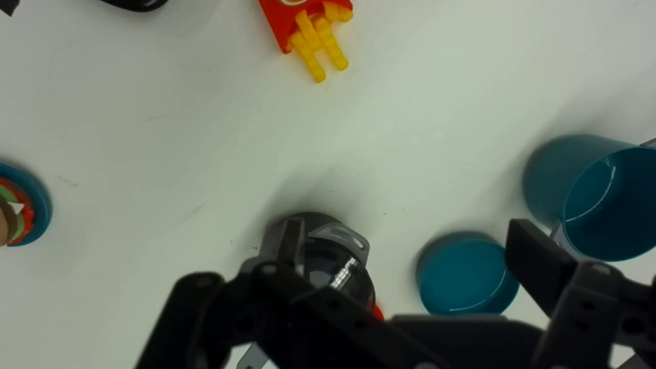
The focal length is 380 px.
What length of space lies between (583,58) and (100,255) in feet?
1.851

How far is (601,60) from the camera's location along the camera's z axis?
0.382 meters

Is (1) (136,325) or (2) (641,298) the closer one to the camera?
(2) (641,298)

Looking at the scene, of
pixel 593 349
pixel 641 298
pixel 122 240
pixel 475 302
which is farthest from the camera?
pixel 475 302

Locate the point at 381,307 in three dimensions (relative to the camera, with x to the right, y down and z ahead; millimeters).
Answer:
(64, 150, 462)

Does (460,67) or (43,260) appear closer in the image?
(460,67)

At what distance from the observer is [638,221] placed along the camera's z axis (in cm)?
37.3

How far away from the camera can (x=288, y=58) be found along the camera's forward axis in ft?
1.218

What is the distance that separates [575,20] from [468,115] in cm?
13.2

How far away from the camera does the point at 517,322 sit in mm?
96

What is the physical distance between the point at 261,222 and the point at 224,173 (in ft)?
0.226

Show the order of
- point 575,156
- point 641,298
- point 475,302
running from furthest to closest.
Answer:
point 475,302 → point 575,156 → point 641,298

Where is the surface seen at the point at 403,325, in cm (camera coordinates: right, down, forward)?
(1.8, 3.5, 9.4)

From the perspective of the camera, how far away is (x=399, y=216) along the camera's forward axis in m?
0.427

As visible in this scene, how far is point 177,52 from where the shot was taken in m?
0.367

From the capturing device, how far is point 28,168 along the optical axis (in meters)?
0.399

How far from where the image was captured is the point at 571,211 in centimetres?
42.1

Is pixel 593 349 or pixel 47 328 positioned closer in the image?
pixel 593 349

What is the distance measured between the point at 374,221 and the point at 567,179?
0.193 m

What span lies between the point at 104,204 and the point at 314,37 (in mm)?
289

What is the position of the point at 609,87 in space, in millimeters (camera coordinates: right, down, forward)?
(291, -102, 391)

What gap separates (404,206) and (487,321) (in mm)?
331

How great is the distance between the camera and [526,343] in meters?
0.087
